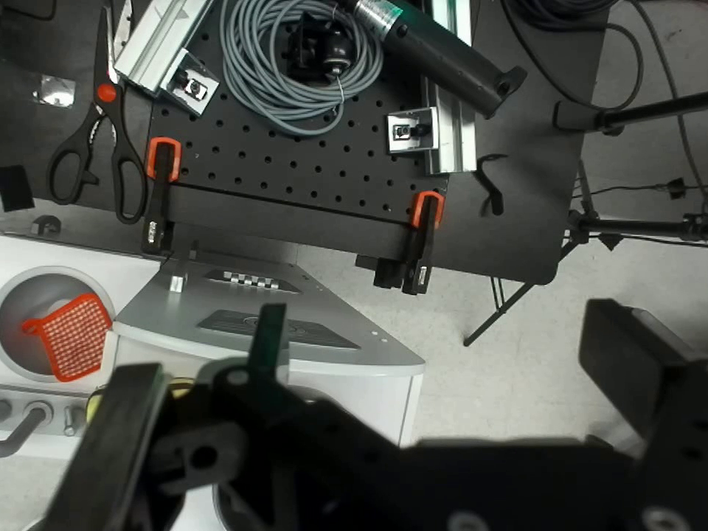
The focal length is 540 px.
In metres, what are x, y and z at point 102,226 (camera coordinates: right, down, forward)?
(-0.491, -0.076, 1.042)

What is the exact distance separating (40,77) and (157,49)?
0.118 meters

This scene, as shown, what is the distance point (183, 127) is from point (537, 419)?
1241mm

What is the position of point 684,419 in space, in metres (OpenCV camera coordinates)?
(0.056, 0.026, 0.094)

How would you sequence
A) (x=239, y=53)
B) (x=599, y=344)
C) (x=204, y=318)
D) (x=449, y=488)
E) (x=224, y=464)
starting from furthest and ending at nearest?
(x=239, y=53) → (x=204, y=318) → (x=599, y=344) → (x=224, y=464) → (x=449, y=488)

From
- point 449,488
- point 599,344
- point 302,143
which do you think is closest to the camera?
point 449,488

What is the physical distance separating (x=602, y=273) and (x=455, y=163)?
3.471 ft

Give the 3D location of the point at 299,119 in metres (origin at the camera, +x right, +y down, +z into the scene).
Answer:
(-0.053, -0.142, 0.521)

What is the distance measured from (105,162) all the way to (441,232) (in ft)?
1.121

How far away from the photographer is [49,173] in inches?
19.47

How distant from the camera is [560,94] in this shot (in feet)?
1.931

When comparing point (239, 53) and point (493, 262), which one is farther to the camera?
point (493, 262)

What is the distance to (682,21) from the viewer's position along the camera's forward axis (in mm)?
1389

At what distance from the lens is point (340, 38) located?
49.0cm

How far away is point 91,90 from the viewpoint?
1.616 ft

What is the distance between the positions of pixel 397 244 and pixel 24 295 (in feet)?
1.763

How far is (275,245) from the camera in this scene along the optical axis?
1235mm

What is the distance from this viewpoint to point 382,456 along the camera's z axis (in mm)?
84

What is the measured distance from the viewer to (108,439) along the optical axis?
0.093m

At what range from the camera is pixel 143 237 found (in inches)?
19.27

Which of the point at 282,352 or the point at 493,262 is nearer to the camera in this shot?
the point at 282,352

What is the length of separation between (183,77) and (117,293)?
0.393 meters

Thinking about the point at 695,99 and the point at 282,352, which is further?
the point at 695,99
